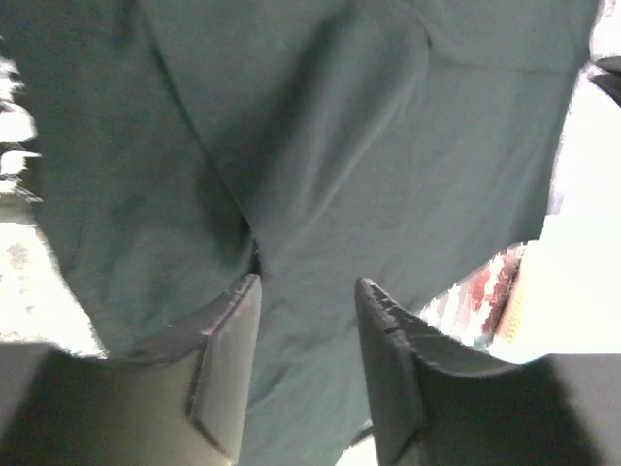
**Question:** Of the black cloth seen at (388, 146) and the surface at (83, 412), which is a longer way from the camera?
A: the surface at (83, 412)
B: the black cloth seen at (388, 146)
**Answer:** B

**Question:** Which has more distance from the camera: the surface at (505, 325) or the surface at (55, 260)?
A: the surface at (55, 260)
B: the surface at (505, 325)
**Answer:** B

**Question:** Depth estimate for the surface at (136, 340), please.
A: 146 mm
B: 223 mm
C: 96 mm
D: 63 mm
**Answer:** B

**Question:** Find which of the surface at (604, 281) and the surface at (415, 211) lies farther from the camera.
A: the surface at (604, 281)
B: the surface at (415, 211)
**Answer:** A

